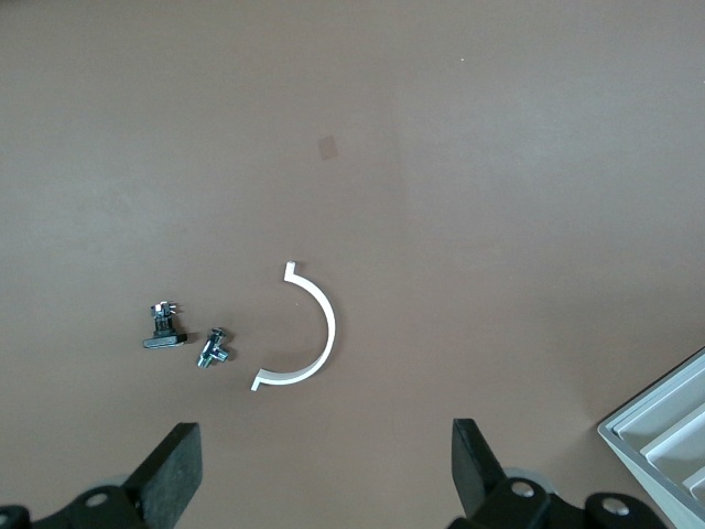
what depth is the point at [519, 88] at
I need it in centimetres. 57.3 centimetres.
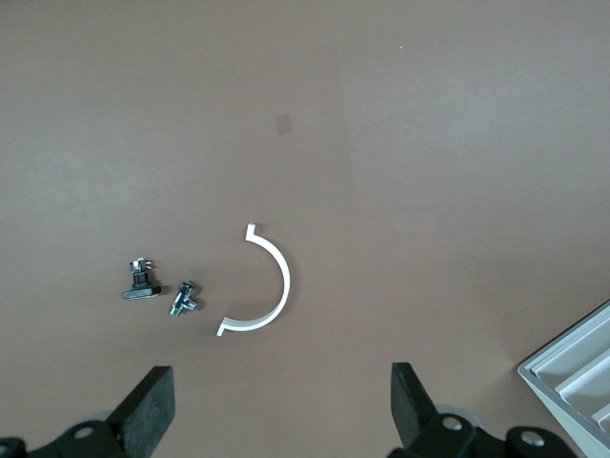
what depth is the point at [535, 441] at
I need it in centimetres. 9.4 centimetres.
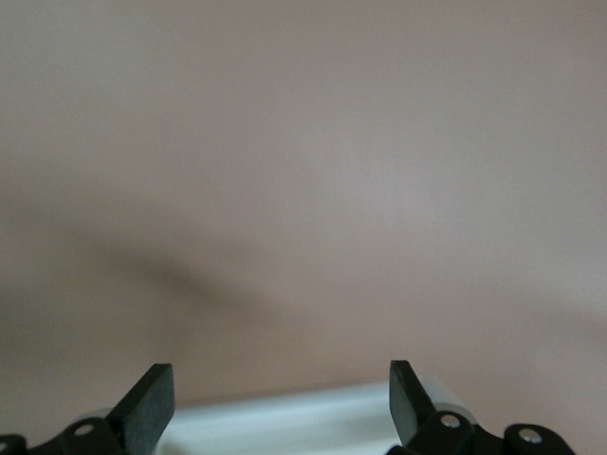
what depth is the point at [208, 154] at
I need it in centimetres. 33.3 centimetres.
